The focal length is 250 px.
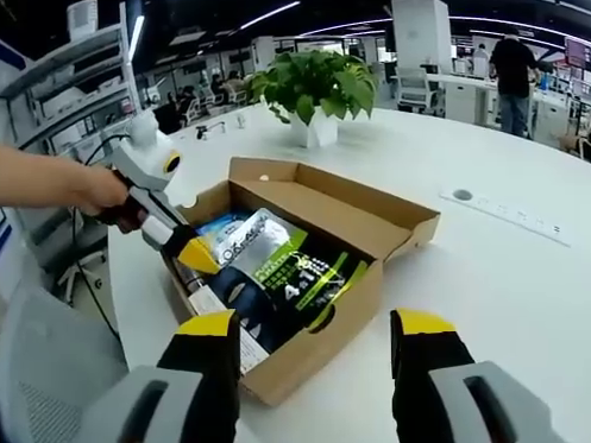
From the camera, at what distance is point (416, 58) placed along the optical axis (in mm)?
4035

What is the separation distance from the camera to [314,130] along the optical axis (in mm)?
681

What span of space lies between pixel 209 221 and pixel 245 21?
21.533ft

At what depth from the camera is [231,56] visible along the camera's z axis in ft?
18.006

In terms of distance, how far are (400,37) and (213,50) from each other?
4.692 m

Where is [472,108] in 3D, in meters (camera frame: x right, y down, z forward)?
(2.023, -1.274, 2.127)

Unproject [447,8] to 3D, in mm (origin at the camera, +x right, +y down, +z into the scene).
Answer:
(3385, -4807, 3299)

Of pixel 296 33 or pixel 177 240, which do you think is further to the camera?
pixel 296 33

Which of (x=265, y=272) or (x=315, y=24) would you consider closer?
(x=265, y=272)

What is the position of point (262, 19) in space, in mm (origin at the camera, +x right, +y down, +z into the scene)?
(-914, -4831, 4557)

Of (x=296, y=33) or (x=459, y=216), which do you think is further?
(x=296, y=33)

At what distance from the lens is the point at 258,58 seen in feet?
17.990

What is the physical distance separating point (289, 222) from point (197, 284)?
0.142 m

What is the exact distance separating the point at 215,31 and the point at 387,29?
421.8cm

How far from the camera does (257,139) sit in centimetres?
89.5

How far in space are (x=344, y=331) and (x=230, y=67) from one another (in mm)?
7075

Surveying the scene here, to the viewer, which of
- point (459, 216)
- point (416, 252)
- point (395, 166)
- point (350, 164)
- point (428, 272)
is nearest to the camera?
point (428, 272)

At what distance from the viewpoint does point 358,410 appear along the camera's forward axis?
0.174 m

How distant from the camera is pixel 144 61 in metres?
4.603

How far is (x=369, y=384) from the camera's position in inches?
7.63

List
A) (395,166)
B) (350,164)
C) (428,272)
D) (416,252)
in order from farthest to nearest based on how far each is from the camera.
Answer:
(350,164) > (395,166) > (416,252) > (428,272)

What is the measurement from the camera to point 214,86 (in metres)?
5.369

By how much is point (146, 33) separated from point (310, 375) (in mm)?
6177
